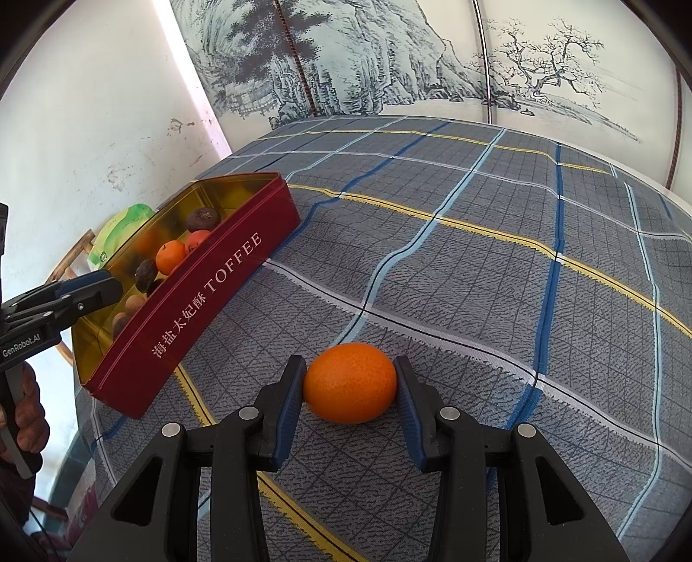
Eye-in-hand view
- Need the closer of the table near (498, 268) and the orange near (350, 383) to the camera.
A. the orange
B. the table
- A.
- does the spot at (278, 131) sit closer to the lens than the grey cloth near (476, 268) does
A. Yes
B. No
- B.
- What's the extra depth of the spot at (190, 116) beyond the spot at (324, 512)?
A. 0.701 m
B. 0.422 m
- A.
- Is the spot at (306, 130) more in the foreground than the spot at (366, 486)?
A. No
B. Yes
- A.
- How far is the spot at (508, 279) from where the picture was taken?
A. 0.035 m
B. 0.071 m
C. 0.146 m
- C.
